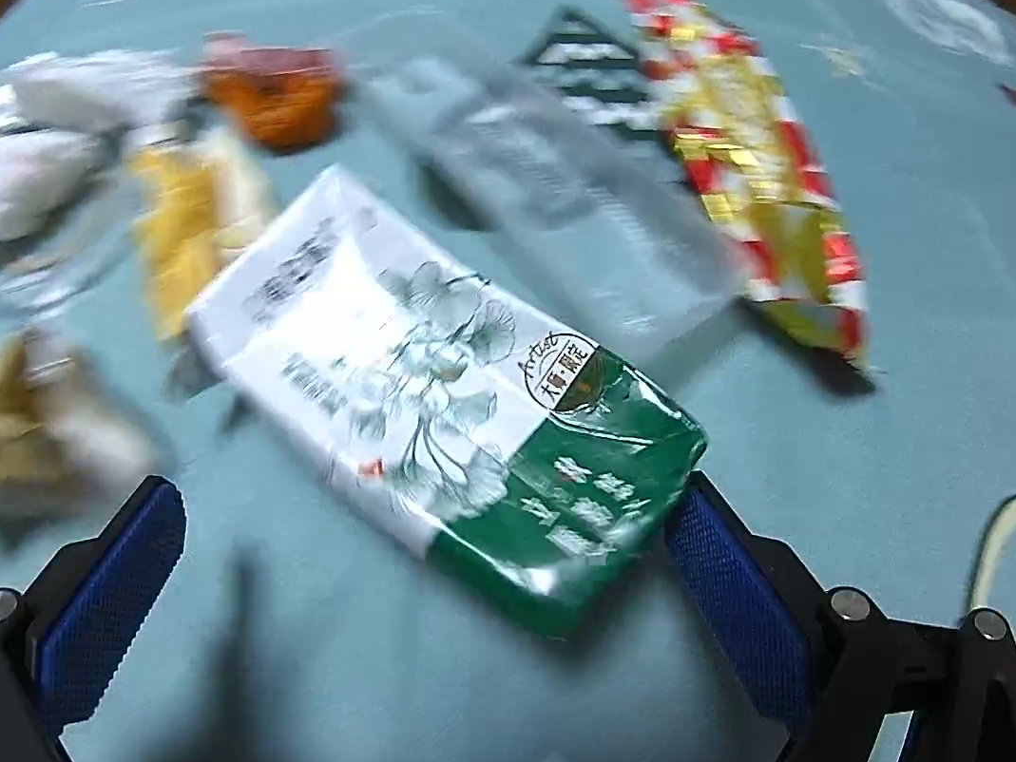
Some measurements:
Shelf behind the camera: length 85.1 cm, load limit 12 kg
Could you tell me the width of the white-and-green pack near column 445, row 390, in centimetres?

5.2 centimetres

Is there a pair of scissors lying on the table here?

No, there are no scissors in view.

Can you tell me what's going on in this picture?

A gripper with blue-padded jaws is positioned around a floral pack on a blue-green surface, with assorted wrappers, clear plastic and other small items scattered behind it.

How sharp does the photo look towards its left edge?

Quite blurry.

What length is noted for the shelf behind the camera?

The shelf's length is noted as 85.1 cm.

